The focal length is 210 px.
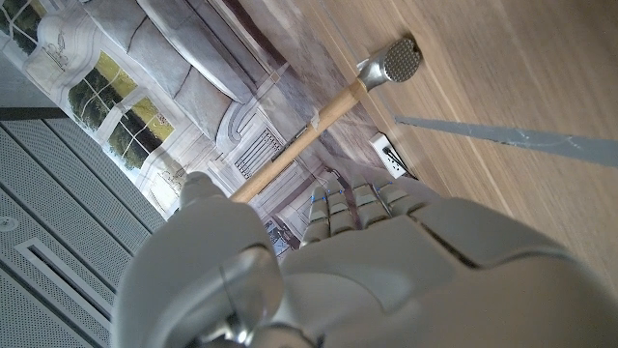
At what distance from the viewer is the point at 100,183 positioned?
4.694ft

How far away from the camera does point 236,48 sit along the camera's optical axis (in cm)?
68.4

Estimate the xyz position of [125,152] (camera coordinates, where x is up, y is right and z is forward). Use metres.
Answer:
(0.093, -0.661, 0.793)

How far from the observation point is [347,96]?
28.9 centimetres

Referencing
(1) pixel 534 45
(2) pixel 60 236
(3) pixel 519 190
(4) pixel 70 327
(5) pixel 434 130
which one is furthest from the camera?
(2) pixel 60 236

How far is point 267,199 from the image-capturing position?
79.7 cm

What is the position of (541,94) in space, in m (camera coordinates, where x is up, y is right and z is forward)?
(0.049, 0.148, 0.134)

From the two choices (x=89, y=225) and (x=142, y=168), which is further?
(x=89, y=225)

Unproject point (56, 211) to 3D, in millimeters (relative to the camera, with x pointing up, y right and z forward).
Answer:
(-160, -1361, 1182)

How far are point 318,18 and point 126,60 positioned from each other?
2.264 feet

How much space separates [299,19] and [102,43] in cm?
67.6

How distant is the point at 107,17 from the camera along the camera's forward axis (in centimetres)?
70.0

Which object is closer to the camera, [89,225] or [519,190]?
[519,190]

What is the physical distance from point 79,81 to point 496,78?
115.8 cm

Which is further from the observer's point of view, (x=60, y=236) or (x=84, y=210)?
(x=84, y=210)

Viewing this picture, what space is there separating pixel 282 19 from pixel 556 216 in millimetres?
751

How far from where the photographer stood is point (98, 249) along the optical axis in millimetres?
1231

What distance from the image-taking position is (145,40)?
0.70m

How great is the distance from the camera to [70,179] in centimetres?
131.3

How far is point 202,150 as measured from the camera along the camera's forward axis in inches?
31.49

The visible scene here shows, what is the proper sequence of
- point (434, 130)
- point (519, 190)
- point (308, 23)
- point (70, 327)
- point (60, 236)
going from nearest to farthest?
point (519, 190) → point (434, 130) → point (308, 23) → point (70, 327) → point (60, 236)

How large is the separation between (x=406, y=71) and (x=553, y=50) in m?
0.14

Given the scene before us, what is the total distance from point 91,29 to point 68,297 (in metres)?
1.13
